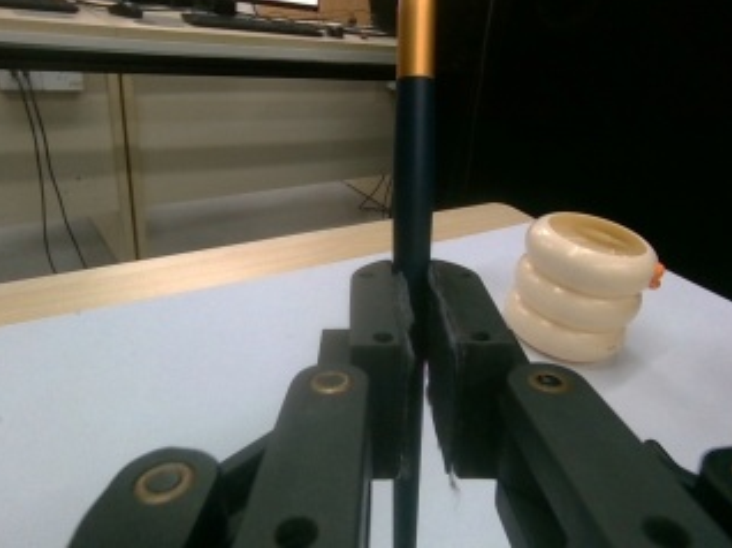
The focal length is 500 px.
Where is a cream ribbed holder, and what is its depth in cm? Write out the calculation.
Location: (588, 265)
Opposite edges: (515, 267), (637, 307)
Span in pixels = sqrt((637 - 515)^2 + (307 - 267)^2) = 128 px
Real span ≈ 9.7 cm
Distance = focal length * real span / span in pixels = 500 * 9.7 / 128 = 37.9 cm
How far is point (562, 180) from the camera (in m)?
1.33
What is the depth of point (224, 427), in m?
0.31
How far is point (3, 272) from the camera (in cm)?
140.0
